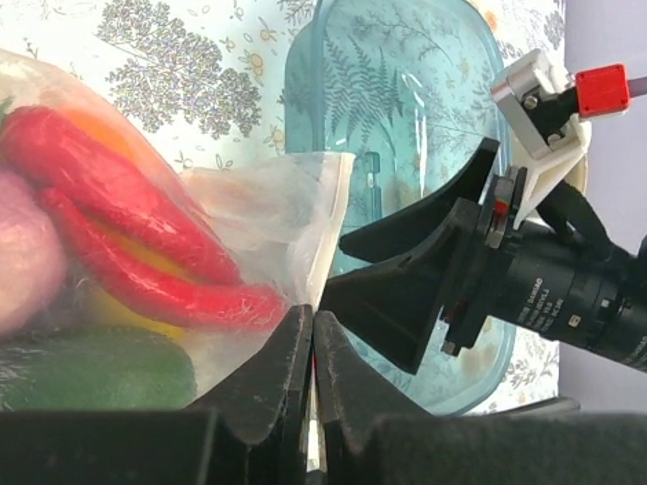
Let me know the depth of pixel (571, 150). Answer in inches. 9.3 in
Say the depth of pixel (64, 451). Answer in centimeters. 3.2 cm
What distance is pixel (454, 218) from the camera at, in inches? 9.6 in
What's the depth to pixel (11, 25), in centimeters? 30.6 cm
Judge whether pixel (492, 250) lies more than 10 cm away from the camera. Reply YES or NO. YES
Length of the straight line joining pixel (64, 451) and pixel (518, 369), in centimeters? 73.0 cm
